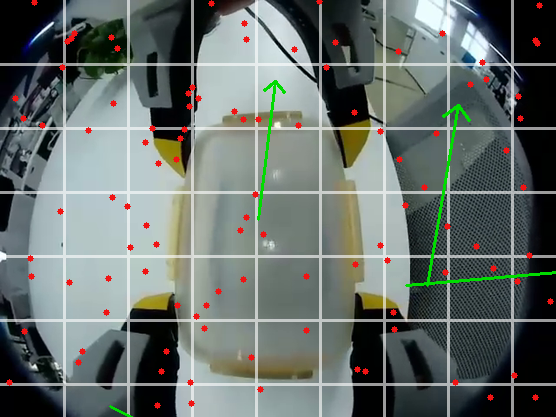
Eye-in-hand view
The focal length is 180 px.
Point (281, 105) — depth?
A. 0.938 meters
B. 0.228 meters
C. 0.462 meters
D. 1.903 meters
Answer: B
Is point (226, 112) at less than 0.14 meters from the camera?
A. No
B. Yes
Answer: A
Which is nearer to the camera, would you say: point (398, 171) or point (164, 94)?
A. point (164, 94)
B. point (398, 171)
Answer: A
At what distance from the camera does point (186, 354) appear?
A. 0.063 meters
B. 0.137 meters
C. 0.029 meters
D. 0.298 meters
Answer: B
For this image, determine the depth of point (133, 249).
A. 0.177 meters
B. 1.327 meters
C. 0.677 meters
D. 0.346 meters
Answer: A
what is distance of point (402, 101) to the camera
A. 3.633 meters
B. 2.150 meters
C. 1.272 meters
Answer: C
